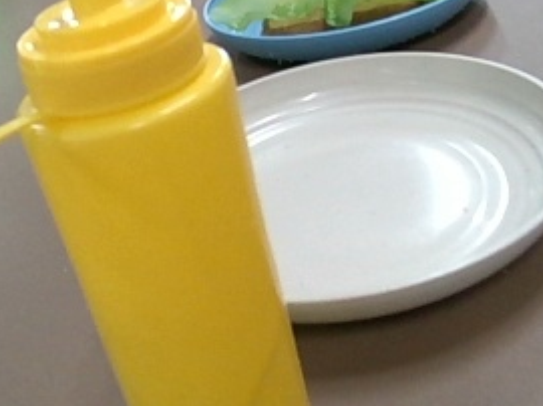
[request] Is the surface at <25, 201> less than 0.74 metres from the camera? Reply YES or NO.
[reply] YES
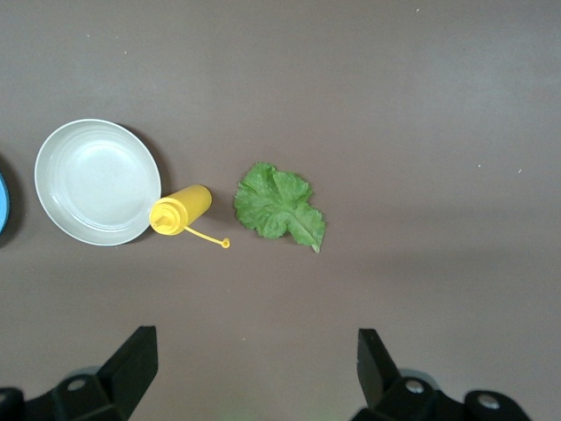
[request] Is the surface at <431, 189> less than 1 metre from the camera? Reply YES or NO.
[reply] YES
